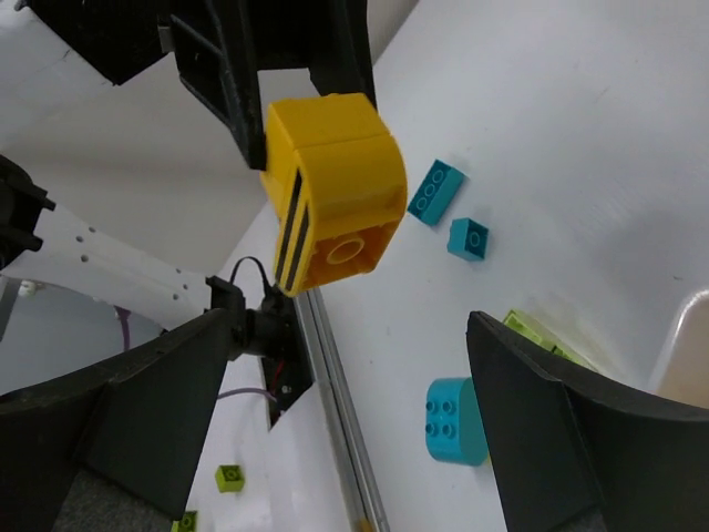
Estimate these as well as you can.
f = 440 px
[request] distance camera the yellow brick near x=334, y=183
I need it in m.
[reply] Roughly 0.118 m from the viewpoint.
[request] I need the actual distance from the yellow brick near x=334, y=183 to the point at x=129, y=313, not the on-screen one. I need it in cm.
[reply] 46.0 cm or so.
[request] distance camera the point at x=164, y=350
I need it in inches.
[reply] The camera is 4.0 in from the point at x=164, y=350.
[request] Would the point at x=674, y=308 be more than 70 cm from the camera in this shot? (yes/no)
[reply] no
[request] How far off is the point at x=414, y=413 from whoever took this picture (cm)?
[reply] Somewhere near 41.2 cm.
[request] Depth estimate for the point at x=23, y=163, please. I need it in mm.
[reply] Depth: 642 mm.
